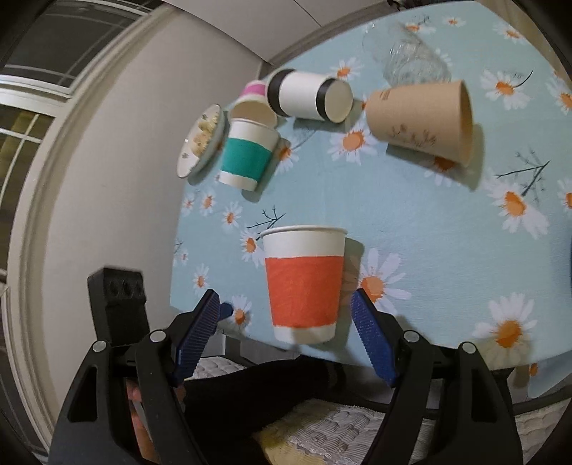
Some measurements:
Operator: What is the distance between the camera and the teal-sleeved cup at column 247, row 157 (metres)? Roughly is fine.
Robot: 0.27 metres
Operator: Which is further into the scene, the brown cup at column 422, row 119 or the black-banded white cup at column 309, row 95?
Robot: the black-banded white cup
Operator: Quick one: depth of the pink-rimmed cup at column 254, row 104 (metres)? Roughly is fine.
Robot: 0.28 metres
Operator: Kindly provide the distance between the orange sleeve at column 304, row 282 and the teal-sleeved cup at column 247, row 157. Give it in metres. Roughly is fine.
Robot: 0.19 metres
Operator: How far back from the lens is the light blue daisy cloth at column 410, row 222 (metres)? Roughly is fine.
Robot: 0.16 metres
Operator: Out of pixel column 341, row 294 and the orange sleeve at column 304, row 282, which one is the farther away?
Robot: pixel column 341, row 294
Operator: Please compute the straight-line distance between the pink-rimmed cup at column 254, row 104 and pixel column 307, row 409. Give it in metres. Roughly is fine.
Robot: 0.62 metres
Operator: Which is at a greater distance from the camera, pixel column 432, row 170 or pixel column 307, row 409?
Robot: pixel column 307, row 409
